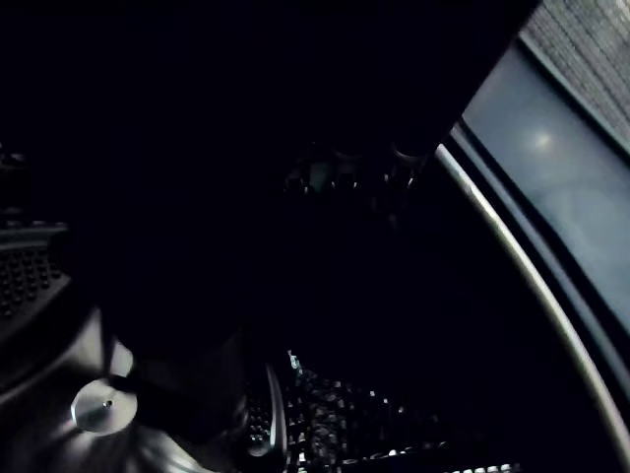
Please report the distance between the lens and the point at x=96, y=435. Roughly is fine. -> Around 176 millimetres.
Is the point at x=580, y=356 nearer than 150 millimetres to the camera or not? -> Yep.
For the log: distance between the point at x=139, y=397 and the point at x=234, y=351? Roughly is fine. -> The distance is about 30 millimetres.
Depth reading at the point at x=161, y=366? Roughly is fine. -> Estimated at 79 millimetres.
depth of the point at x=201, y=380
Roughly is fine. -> It's 85 millimetres away.
